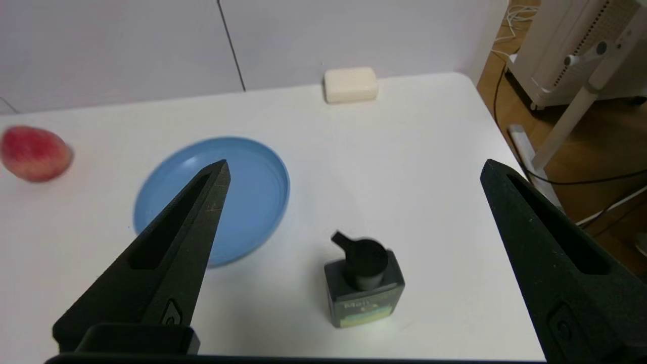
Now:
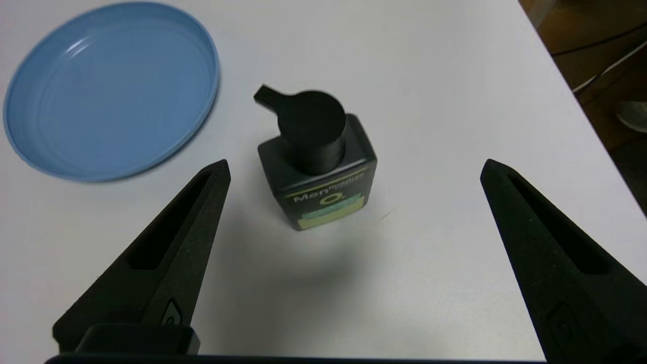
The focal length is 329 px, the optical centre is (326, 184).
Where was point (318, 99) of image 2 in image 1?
[371, 245]
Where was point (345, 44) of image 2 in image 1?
[382, 183]
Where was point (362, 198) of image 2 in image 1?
[389, 309]
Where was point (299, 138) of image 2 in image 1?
[358, 269]
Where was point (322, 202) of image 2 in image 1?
[362, 309]
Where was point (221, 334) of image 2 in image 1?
out of view
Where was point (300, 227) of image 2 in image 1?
[339, 326]
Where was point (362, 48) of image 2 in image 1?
[395, 187]
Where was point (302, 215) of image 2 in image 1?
[345, 317]
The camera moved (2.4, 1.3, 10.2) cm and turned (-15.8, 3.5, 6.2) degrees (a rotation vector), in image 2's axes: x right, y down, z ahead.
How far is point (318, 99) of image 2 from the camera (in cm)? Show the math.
Same point in image 1: (371, 245)
Lens distortion: small
Without the rotation = (371, 245) rotated by (15.8, -3.5, -6.2) degrees = (352, 150)
Parallax in y = 150 - 99 = 51 px
Pixels from centre = 150 - 184 = -34 px
Depth = (focal length · move down - pixels from centre · move ahead) / parallax = (329 · 1.3 - (-34) · 10.2) / 51 = (427.7 - (-346.8)) / 51 = 774.5 / 51 = 15.2 cm
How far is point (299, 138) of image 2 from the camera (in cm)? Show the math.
Same point in image 1: (358, 269)
Lens distortion: small
Without the rotation = (358, 269) rotated by (15.8, -3.5, -6.2) degrees = (341, 174)
Parallax in x = 341 - 299 = 42 px
Pixels from centre = 341 - 326 = 15 px
Depth = (focal length · move right - pixels from centre · move ahead) / parallax = (329 · 2.4 - 15 · 10.2) / 42 = (789.6 - 153) / 42 = 636.6 / 42 = 15.2 cm
